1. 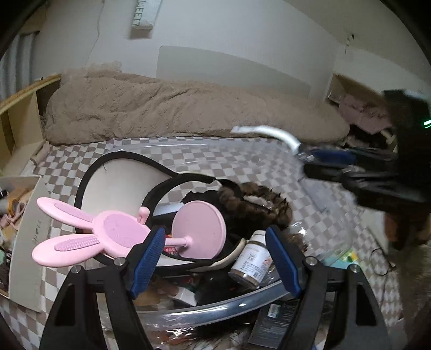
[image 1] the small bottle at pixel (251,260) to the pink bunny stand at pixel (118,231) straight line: 7.0 inches
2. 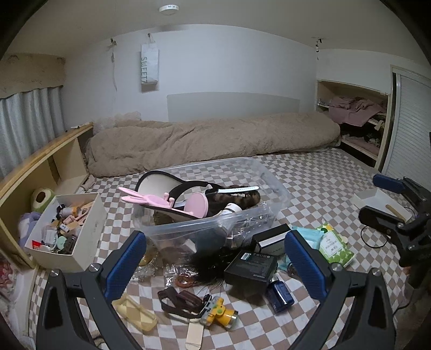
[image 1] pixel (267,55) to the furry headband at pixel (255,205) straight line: 43.0 inches
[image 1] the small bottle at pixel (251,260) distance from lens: 8.3 inches
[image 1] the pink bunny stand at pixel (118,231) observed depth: 5.9 inches
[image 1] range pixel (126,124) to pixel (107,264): 25.5 inches
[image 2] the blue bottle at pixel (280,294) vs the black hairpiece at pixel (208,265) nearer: the blue bottle
